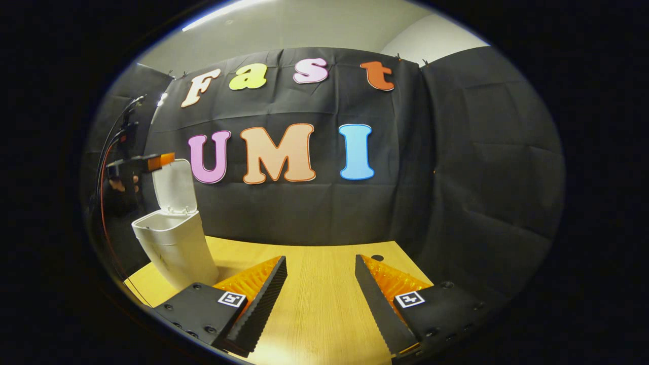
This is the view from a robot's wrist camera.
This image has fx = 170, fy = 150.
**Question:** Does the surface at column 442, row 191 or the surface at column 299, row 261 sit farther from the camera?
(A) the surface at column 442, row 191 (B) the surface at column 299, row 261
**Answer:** (A)

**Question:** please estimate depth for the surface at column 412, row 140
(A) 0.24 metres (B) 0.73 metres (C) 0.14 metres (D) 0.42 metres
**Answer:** (B)

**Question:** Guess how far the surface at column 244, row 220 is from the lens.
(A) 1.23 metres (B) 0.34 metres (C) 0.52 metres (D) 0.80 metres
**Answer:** (D)

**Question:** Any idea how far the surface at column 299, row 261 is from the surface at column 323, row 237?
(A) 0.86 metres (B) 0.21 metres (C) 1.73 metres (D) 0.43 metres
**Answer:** (B)

